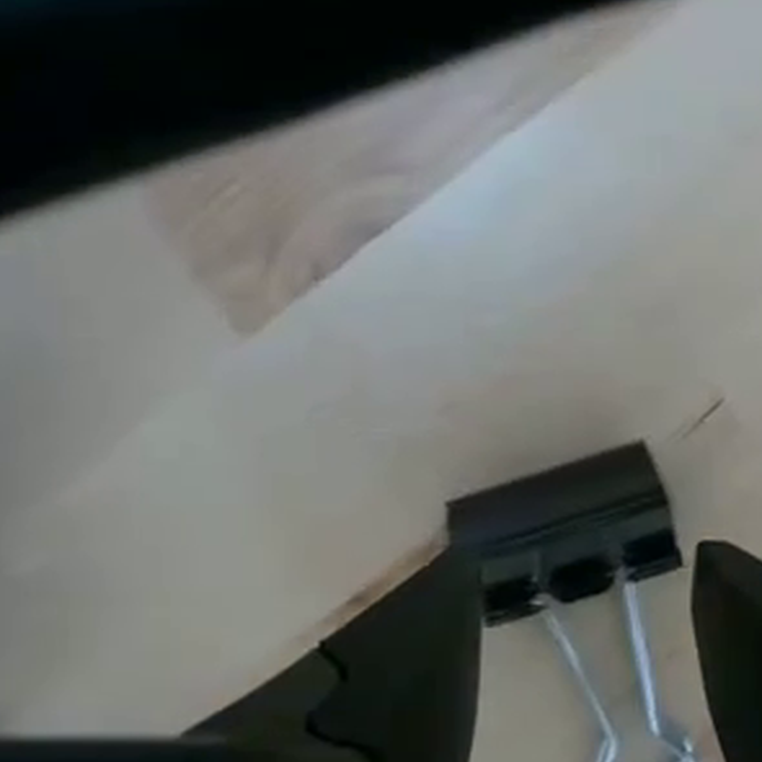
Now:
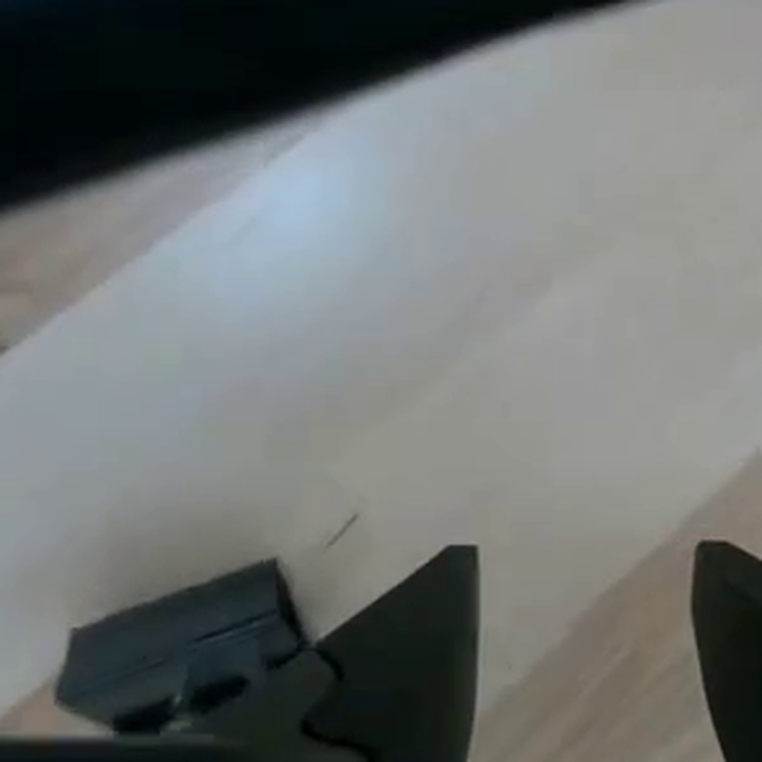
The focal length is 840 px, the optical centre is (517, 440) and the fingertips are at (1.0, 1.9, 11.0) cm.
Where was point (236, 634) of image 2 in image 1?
[597, 517]
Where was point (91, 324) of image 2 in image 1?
[464, 203]
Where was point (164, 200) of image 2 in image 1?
[533, 76]
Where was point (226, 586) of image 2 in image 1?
[591, 468]
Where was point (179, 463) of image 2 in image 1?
[547, 344]
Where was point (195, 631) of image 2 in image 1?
[563, 510]
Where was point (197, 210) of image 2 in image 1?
[571, 84]
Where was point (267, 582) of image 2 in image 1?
[633, 464]
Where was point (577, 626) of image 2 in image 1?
out of view
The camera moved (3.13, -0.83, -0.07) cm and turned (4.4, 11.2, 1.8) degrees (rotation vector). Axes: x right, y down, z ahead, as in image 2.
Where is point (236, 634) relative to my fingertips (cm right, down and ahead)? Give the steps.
In image 1: (597, 517)
Lens distortion: small
Corrected for the turn = (597, 517) rotated by (-4.4, -11.2, -1.8) degrees = (436, 583)
Disparity in x = 436 - 236 = 200 px
Pixels from centre = 436 - 517 = -81 px
Depth = (focal length × move right - pixels from centre × move ahead) / disparity = (840 × 3.13 - (-81) × (-0.07)) / 200 = (2629.2 - 5.67) / 200 = 2623.53 / 200 = 13.1 cm
Right of the camera = (x - centre x) × depth / focal length = (236 - 517) × 13.1 / 840 = -4.4 cm
Down from the camera = (y - centre y) × depth / focal length = (634 - 440) × 13.1 / 840 = 3.0 cm
Offset = (right, down, depth) - fingertips = (-4.4, 3.0, 13.1) - (1.0, 1.9, 11.0) = (-5.4, 1.1, 2.1) cm
Is that point where the fingertips would close? no
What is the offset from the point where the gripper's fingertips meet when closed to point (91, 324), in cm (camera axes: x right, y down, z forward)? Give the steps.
In image 1: (464, 203)
Lens distortion: small
Corrected for the turn = (464, 203) rotated by (-4.4, -11.2, -1.8) degrees = (291, 269)
Disparity in x = 291 - 91 = 200 px
Pixels from centre = 291 - 517 = -226 px
Depth = (focal length × move right - pixels from centre × move ahead) / disparity = (840 × 3.13 - (-226) × (-0.07)) / 200 = (2629.2 - 15.82) / 200 = 2613.38 / 200 = 13.1 cm
Right of the camera = (x - centre x) × depth / focal length = (91 - 517) × 13.1 / 840 = -6.6 cm
Down from the camera = (y - centre y) × depth / focal length = (324 - 440) × 13.1 / 840 = -1.8 cm
Offset = (right, down, depth) - fingertips = (-6.6, -1.8, 13.1) - (1.0, 1.9, 11.0) = (-7.6, -3.7, 2.1) cm
Is that point where the fingertips would close? no
